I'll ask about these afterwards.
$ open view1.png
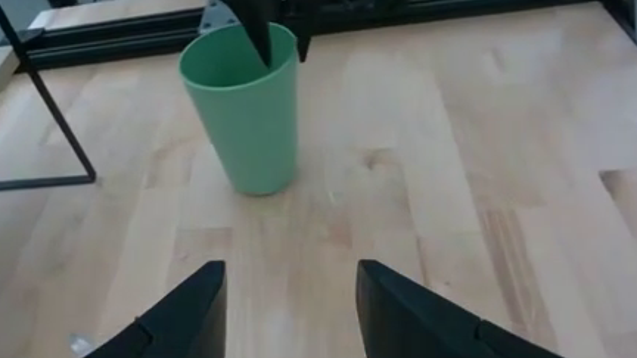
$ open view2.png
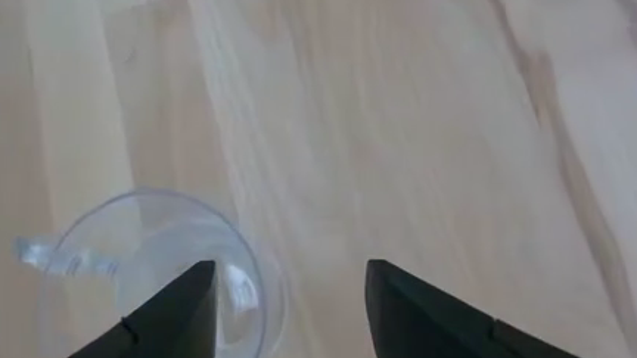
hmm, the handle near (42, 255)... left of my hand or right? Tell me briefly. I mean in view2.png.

That's left.

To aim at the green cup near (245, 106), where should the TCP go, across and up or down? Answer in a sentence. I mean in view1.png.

The move is 1.4 cm to the left and 0.6 cm up.

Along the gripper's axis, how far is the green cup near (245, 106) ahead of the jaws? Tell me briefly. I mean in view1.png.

About 22.5 cm.

